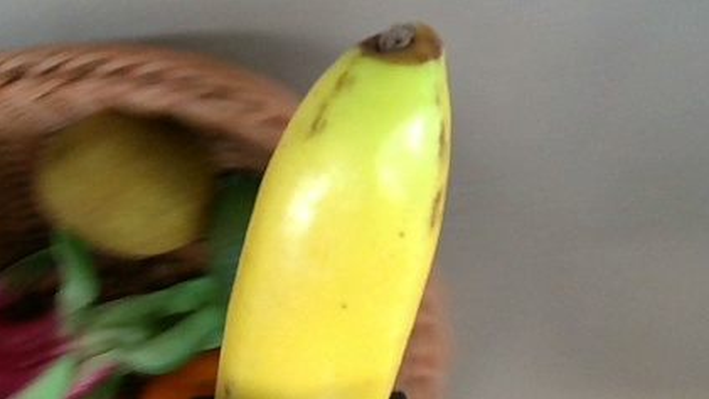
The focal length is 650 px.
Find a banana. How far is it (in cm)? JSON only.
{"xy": [347, 212], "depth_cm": 11.9}
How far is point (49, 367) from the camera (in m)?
0.230
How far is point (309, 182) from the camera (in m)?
0.120
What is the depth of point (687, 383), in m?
0.342
